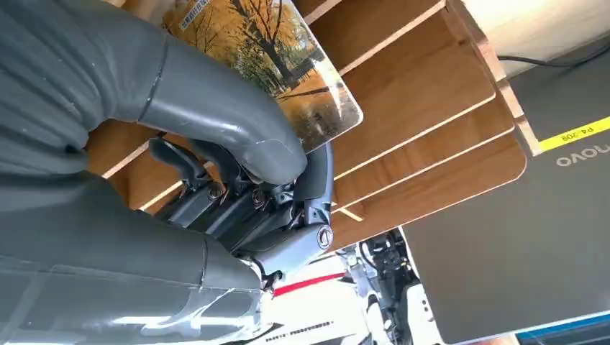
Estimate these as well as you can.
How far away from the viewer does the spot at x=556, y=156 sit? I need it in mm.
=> 277mm from the camera.
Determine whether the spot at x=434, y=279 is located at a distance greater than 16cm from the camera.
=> yep
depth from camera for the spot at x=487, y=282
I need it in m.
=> Roughly 0.247m from the viewpoint.
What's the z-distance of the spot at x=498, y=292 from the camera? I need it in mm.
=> Roughly 240mm from the viewpoint.
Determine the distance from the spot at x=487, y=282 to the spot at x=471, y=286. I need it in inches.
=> Around 0.5in.
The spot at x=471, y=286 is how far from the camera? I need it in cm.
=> It's roughly 25.1cm from the lens.
